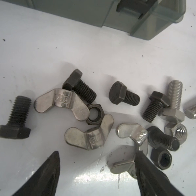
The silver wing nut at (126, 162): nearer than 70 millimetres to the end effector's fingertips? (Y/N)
Y
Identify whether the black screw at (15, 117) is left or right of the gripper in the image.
left
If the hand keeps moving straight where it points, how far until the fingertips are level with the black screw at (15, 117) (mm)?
about 16 millimetres
